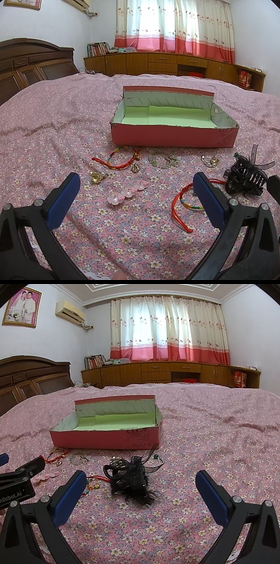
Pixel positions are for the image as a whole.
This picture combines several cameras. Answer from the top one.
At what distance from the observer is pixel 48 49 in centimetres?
90.5

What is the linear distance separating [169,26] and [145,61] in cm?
93.8

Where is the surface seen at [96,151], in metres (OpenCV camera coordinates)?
(-0.080, 0.020, 0.233)

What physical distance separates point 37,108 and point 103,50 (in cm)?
211.1

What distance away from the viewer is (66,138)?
0.257 metres

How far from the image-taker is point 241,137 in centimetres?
25.0

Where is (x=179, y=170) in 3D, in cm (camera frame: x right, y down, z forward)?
(6.1, 4.7, 19.5)

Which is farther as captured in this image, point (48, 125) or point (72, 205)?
point (48, 125)

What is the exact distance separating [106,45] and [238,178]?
2580 millimetres

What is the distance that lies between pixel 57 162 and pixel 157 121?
0.793 ft

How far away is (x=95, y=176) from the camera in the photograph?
7.29 inches

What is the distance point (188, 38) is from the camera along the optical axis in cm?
182.7

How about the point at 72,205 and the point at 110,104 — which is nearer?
the point at 72,205

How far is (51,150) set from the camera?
0.727 feet

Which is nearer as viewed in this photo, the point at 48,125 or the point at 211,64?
the point at 48,125

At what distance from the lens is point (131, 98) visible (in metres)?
0.340

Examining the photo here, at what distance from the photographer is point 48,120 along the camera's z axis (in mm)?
328
